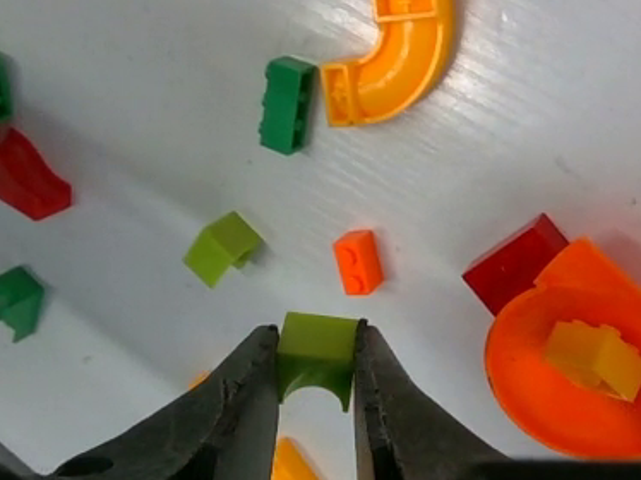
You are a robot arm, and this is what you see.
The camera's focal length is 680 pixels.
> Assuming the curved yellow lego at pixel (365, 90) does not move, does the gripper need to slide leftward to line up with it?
Nope
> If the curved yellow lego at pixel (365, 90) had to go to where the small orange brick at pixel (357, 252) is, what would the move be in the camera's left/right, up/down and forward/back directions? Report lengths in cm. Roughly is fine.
left by 0, down by 4, forward by 2
